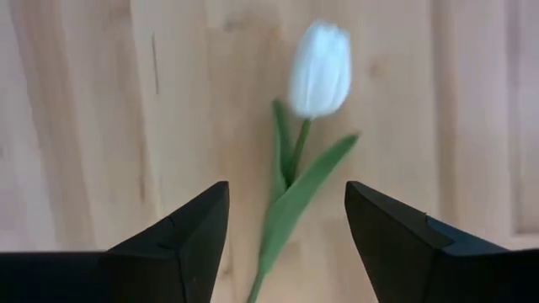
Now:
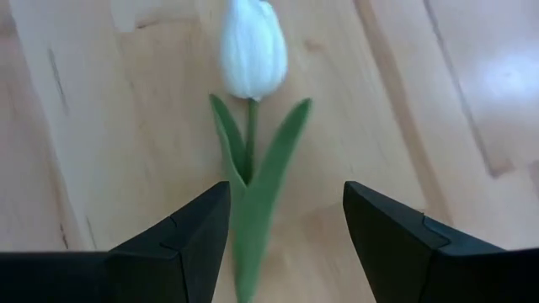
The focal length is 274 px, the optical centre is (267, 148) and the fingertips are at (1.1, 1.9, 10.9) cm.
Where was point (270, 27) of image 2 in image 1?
[340, 63]
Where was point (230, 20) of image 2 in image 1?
[306, 54]
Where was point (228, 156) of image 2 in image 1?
[277, 160]
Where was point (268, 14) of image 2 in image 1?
[341, 51]
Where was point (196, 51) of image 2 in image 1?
[271, 57]
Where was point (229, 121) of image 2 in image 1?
[285, 129]
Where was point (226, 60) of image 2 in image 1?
[295, 82]
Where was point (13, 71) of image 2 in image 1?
[124, 48]
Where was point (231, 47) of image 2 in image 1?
[301, 73]
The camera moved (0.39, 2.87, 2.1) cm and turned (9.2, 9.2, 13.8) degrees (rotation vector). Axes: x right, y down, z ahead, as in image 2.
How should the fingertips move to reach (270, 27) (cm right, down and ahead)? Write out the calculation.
In image 1: (340, 63)
Lens distortion: small
Without the rotation = (340, 63) rotated by (-9.2, -9.2, -13.8) degrees = (277, 102)
Disparity in y = 102 − 27 = 75 px
Pixels from centre = 102 − 148 = -46 px
Depth = (focal length × move down − pixels from centre × move ahead) ÷ disparity = (274 × 2.87 − (-46) × 2.1) ÷ 75 = (786.38 − (-96.6)) ÷ 75 = 882.98 ÷ 75 = 11.8 cm
Right of the camera = (x − centre x) × depth ÷ focal length = (270 − 267) × 11.8 ÷ 274 = 0.1 cm
Down from the camera = (y − centre y) × depth ÷ focal length = (27 − 148) × 11.8 ÷ 274 = -5.2 cm
Offset = (right, down, depth) − fingertips = (0.1, -5.2, 11.8) − (1.1, 1.9, 10.9) = (-1.0, -7.1, 0.9) cm
Between the fingers? no
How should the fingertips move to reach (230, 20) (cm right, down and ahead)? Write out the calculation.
In image 1: (306, 54)
Lens distortion: small
Without the rotation = (306, 54) rotated by (-9.2, -9.2, -13.8) degrees = (244, 100)
Disparity in y = 100 − 20 = 80 px
Pixels from centre = 100 − 148 = -48 px
Depth = (focal length × move down − pixels from centre × move ahead) ÷ disparity = (274 × 2.87 − (-48) × 2.1) ÷ 80 = (786.38 − (-100.8)) ÷ 80 = 887.18 ÷ 80 = 11.1 cm
Right of the camera = (x − centre x) × depth ÷ focal length = (230 − 267) × 11.1 ÷ 274 = -1.5 cm
Down from the camera = (y − centre y) × depth ÷ focal length = (20 − 148) × 11.1 ÷ 274 = -5.2 cm
Offset = (right, down, depth) − fingertips = (-1.5, -5.2, 11.1) − (1.1, 1.9, 10.9) = (-2.6, -7.1, 0.2) cm
Between the fingers? no
